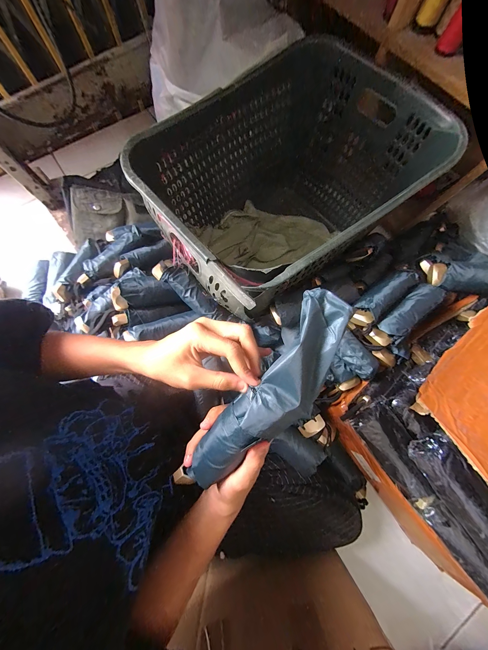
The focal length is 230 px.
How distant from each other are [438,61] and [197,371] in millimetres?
759

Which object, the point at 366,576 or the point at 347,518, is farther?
the point at 366,576

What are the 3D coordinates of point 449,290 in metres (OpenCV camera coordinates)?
(0.422, -0.070, 0.468)

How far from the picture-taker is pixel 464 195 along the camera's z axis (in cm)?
59.5

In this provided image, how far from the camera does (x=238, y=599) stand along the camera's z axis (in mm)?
368

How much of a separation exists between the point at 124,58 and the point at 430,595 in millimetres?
1487

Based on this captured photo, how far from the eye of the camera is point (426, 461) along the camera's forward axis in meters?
0.364

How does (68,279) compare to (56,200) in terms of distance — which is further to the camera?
(56,200)

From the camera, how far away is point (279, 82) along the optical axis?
51.0 centimetres

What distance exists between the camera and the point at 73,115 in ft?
2.054

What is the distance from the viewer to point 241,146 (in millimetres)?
584

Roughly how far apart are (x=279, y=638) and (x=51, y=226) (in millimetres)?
1129

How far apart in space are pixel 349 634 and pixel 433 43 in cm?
102.6

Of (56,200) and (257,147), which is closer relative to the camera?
(257,147)

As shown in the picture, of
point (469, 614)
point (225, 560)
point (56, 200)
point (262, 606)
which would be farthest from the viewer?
point (56, 200)

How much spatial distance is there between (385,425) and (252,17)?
922 millimetres

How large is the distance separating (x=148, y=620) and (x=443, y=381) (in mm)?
442

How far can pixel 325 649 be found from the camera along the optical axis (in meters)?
0.288

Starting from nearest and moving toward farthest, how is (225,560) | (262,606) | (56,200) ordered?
(262,606) < (225,560) < (56,200)

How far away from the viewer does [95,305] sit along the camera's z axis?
1.564 ft

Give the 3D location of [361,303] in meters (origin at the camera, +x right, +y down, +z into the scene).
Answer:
(0.221, -0.040, 0.428)

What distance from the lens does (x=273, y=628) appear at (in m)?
0.323

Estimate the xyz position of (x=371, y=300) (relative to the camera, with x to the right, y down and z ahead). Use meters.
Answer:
(0.235, -0.045, 0.421)
